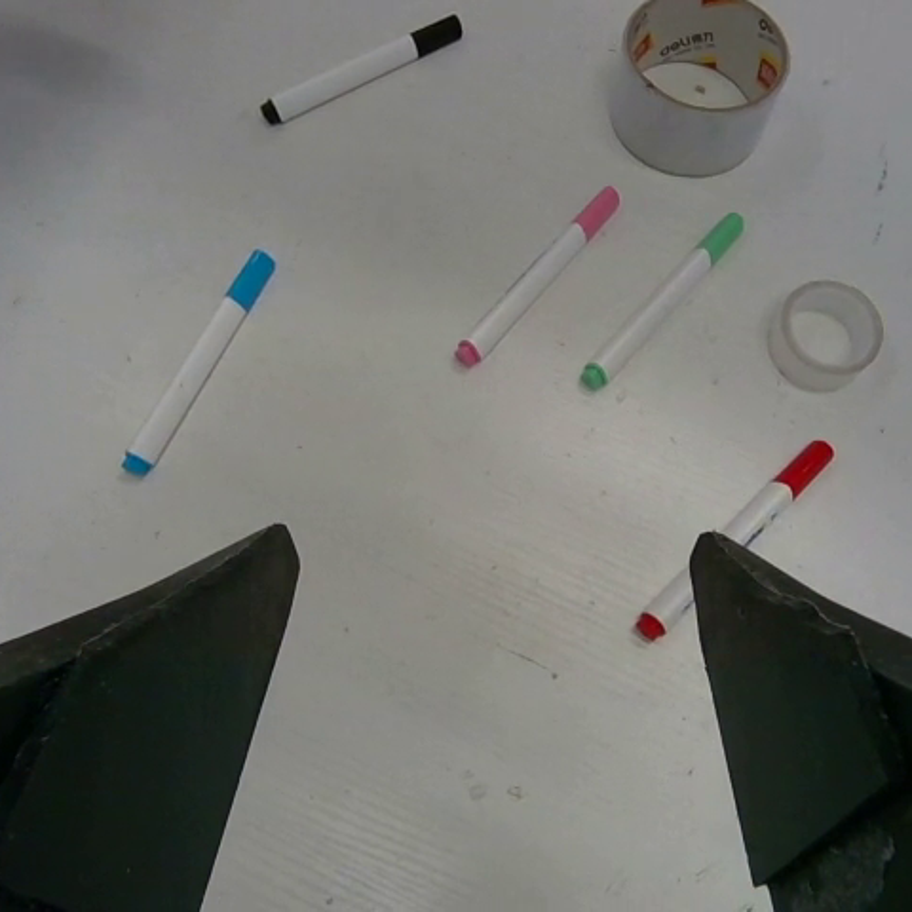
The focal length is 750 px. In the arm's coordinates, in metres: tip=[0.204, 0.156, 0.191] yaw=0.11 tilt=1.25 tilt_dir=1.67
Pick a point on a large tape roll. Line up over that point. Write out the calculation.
Large tape roll: pixel (702, 75)
Going straight down, the gripper lands at: (502, 654)
Gap right in the image ≈ 0.109 m
Gap up in the image ≈ 0.319 m
Image right, in the arm's axes = (cos(yaw), sin(yaw)) = (cos(0.11), sin(0.11)) = (0.994, 0.110)
Image up, in the arm's axes = (-sin(yaw), cos(yaw)) = (-0.110, 0.994)
Move = gap right · image right + gap up · image up = 0.109 · (0.994, 0.110) + 0.319 · (-0.110, 0.994) = (0.073, 0.329) m
New position = tip + move = (0.204, 0.156) + (0.073, 0.329) = (0.277, 0.485) m
Distance to move = √(0.073² + 0.329²) = 0.337 m
Lined up before moving (within 0.02 m)? 0.337 ≥ 0.02, so no
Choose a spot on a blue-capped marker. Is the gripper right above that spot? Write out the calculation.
Blue-capped marker: pixel (249, 284)
Going straight down, the gripper lands at: (502, 654)
Gap right in the image ≈ -0.126 m
Gap up in the image ≈ 0.173 m
Image right, in the arm's axes = (cos(yaw), sin(yaw)) = (cos(0.11), sin(0.11)) = (0.994, 0.110)
Image up, in the arm's axes = (-sin(yaw), cos(yaw)) = (-0.110, 0.994)
Move = gap right · image right + gap up · image up = -0.126 · (0.994, 0.110) + 0.173 · (-0.110, 0.994) = (-0.144, 0.158) m
New position = tip + move = (0.204, 0.156) + (-0.144, 0.158) = (0.060, 0.314) m
Distance to move = √((-0.144)² + 0.158²) = 0.214 m
Lined up (within 0.02 m)? 0.214 ≥ 0.02, so no
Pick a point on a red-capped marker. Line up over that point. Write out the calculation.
Red-capped marker: pixel (671, 603)
Going straight down, the gripper lands at: (502, 654)
Gap right in the image ≈ 0.072 m
Gap up in the image ≈ 0.021 m
Image right, in the arm's axes = (cos(yaw), sin(yaw)) = (cos(0.11), sin(0.11)) = (0.994, 0.110)
Image up, in the arm's axes = (-sin(yaw), cos(yaw)) = (-0.110, 0.994)
Move = gap right · image right + gap up · image up = 0.072 · (0.994, 0.110) + 0.021 · (-0.110, 0.994) = (0.069, 0.029) m
New position = tip + move = (0.204, 0.156) + (0.069, 0.029) = (0.273, 0.185) m
Distance to move = √(0.069² + 0.029²) = 0.075 m
Lined up before moving (within 0.02 m)? 0.075 ≥ 0.02, so no
